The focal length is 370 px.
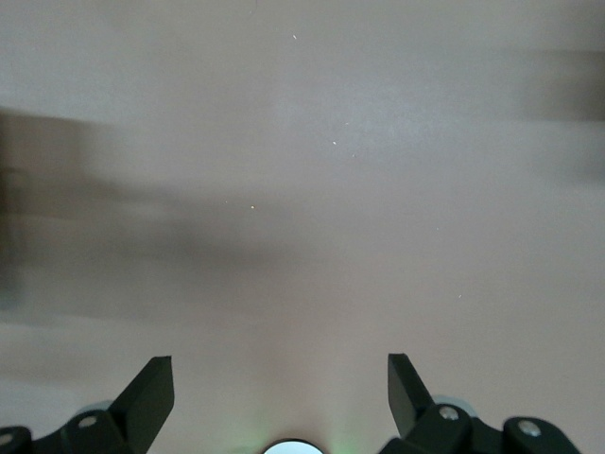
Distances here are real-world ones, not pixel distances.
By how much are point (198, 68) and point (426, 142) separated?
15.05 inches

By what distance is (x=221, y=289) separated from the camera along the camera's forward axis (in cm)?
65.8

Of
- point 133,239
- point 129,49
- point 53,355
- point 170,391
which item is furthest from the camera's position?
point 53,355

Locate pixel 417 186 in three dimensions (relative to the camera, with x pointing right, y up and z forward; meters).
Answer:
(0.186, 0.069, 0.605)

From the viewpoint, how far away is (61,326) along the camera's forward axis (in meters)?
0.690

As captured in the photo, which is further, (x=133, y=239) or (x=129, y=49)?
(x=133, y=239)

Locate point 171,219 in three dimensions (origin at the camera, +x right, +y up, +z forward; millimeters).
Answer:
(-231, 15, 634)

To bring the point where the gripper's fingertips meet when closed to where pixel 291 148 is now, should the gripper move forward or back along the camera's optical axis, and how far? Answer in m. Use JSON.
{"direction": "forward", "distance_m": 0.435}

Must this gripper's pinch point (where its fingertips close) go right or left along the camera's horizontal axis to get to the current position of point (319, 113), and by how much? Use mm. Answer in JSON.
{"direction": "right", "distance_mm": 35}

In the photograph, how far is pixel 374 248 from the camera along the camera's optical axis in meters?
0.630

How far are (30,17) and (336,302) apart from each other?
2.218ft

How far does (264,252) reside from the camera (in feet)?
2.098

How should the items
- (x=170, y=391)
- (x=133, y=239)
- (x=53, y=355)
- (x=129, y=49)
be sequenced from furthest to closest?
(x=53, y=355) > (x=133, y=239) > (x=129, y=49) > (x=170, y=391)

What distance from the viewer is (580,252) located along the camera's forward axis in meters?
0.614

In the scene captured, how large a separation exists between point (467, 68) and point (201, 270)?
548 millimetres

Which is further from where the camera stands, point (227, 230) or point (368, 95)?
point (227, 230)

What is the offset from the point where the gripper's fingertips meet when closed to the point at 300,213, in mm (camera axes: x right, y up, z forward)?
(3, 85, 458)

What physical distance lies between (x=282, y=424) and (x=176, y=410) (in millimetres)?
212

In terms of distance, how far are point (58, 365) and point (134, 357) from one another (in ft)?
0.518

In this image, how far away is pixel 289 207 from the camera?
621mm

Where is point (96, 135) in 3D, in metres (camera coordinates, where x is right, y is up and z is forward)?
(-0.348, 0.155, 0.607)

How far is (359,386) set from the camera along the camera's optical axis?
2.265ft

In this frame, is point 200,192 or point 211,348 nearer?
point 200,192

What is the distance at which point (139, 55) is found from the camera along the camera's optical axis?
57.6 cm

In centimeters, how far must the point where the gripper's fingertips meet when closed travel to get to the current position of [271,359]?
55.6

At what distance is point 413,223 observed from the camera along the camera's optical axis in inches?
24.33

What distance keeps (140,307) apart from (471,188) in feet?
2.038
